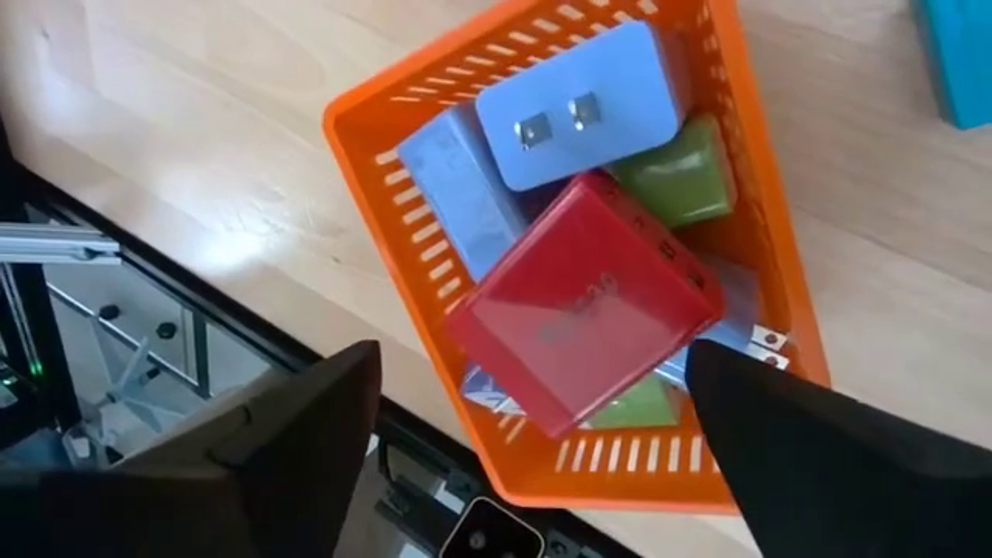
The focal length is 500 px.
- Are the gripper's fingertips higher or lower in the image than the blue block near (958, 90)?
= lower
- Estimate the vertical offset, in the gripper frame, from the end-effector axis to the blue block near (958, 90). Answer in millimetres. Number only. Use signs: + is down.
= -55
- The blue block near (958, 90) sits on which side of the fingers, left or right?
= right
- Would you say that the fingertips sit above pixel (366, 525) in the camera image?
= yes
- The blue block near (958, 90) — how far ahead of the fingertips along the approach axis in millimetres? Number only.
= 31
